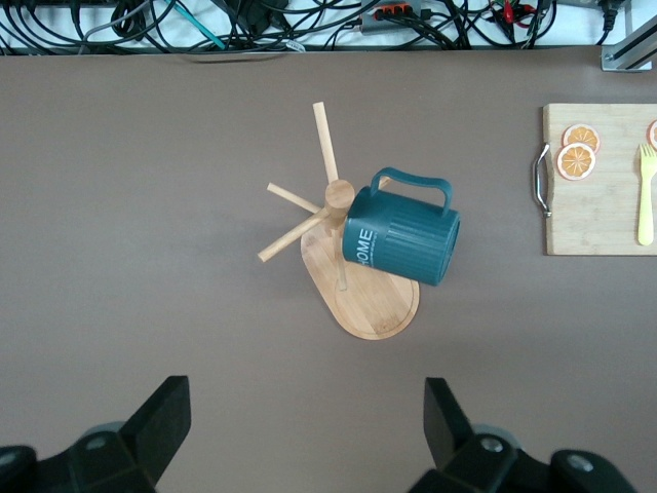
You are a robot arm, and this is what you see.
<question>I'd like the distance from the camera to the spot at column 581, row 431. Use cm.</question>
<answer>Depth: 61.2cm.</answer>
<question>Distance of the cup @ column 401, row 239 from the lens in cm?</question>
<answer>The camera is 36.2cm from the cup @ column 401, row 239.</answer>
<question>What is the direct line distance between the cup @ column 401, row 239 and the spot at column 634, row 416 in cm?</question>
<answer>About 55.1cm, straight-line.</answer>
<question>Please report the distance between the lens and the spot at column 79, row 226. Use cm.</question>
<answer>Approximately 60.5cm.</answer>
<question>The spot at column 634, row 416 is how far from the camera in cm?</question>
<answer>Approximately 61.6cm.</answer>
